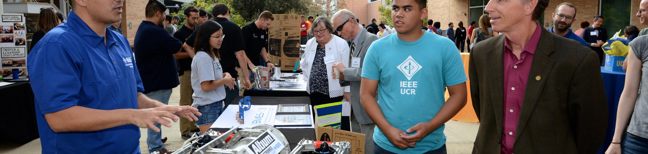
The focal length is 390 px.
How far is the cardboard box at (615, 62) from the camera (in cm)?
366.2
